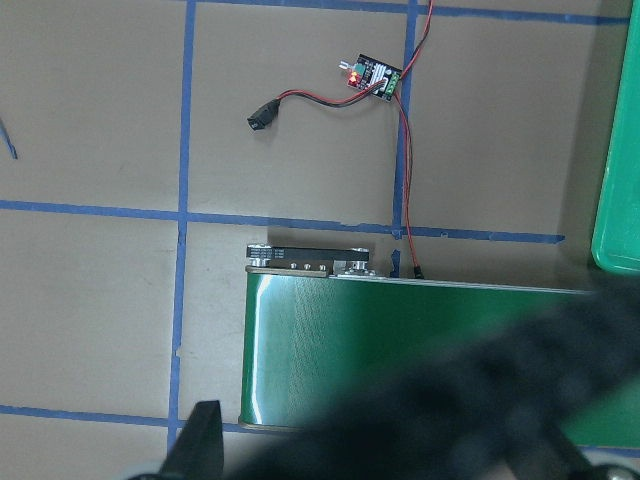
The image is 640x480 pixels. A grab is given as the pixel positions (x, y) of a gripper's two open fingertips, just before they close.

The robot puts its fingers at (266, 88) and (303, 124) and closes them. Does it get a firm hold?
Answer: No

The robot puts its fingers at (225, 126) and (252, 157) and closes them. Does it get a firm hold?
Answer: No

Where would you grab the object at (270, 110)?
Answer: [[252, 103], [279, 127]]

